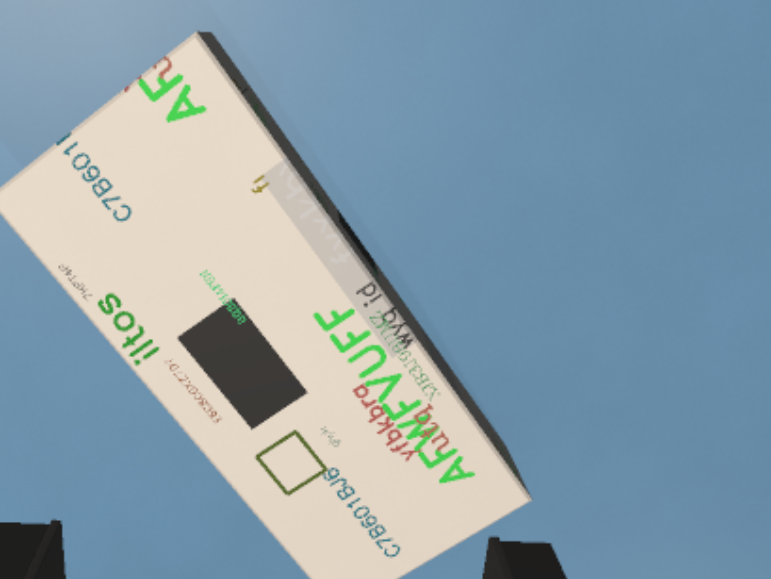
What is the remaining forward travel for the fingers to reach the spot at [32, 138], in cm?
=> 10.4 cm.
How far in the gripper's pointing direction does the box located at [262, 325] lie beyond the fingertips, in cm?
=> 7.2 cm.
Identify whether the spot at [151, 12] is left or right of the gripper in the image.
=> Left.
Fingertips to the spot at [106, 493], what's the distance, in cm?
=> 12.2 cm.
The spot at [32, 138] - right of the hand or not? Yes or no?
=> No.
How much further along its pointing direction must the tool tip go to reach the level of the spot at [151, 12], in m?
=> 0.105 m.
